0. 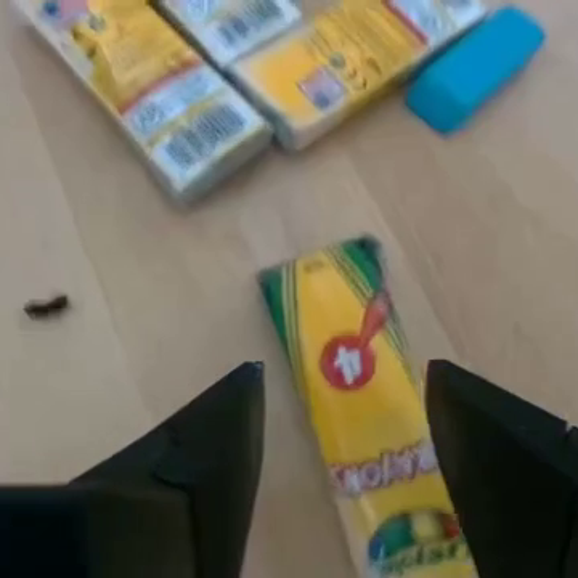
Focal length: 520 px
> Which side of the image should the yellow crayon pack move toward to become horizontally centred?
right
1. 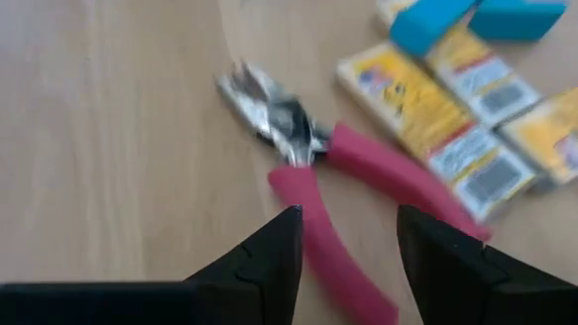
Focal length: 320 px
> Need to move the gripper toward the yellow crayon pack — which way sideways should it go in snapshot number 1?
right
